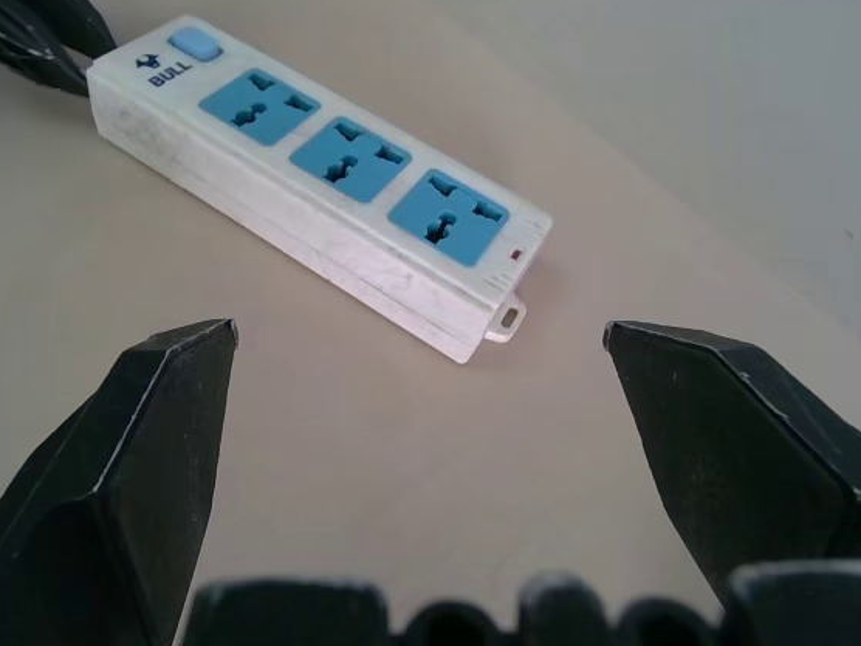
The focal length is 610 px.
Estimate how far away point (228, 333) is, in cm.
10.4
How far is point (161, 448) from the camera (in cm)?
6.9
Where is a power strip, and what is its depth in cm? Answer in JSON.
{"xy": [322, 161], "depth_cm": 23.0}
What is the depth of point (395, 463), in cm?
20.2
